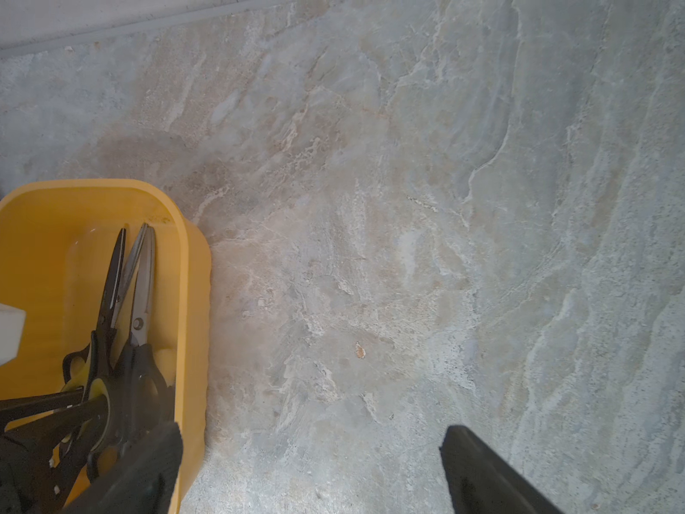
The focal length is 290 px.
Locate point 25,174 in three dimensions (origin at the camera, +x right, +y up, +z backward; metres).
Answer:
(-0.324, 0.079, -0.264)

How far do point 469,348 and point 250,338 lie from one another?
0.185m

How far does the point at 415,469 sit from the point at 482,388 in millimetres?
82

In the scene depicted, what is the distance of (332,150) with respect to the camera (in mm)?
265

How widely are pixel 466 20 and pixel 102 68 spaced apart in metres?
0.351

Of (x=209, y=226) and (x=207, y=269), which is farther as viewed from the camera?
(x=209, y=226)

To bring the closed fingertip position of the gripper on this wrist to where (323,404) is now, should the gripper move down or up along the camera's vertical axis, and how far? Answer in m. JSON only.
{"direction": "down", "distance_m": 0.062}

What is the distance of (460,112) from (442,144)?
30 millimetres

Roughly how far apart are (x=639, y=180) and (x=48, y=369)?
525mm

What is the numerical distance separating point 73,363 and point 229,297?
0.517ft

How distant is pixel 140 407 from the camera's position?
0.749ft

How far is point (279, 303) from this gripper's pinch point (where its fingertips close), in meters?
0.165

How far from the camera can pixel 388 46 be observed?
276 millimetres

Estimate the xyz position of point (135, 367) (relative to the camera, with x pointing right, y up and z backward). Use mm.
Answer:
(-182, -90, -230)

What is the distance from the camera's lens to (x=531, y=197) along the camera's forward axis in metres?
0.260

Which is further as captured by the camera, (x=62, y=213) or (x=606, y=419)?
(x=606, y=419)

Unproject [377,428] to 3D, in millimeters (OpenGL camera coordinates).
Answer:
(28, -133, -238)

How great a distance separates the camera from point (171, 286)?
24.8 centimetres

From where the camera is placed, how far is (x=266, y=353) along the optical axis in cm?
24.5

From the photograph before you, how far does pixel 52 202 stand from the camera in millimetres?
204

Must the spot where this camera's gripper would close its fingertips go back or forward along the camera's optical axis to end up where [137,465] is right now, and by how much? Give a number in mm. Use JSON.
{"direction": "back", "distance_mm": 27}

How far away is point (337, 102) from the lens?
0.271m

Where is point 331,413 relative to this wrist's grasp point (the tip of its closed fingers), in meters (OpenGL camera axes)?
(0.000, -0.068, -0.147)

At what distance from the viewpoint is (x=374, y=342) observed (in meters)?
0.246

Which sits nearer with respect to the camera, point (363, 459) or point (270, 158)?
point (363, 459)
